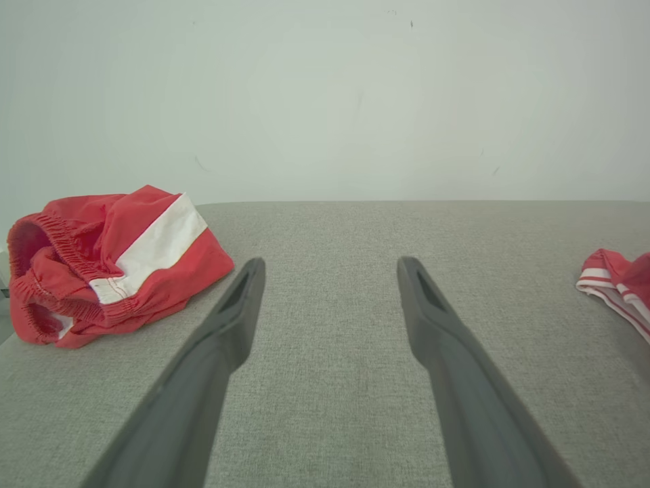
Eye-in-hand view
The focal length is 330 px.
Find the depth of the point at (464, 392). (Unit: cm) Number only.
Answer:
6.4
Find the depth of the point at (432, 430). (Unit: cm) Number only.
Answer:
19.4
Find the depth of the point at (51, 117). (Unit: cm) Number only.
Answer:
65.6
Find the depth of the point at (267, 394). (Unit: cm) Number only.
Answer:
22.0
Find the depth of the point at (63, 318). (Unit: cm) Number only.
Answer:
26.4
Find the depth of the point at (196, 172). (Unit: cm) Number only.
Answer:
68.6
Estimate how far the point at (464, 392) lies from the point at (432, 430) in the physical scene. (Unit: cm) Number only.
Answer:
15.9
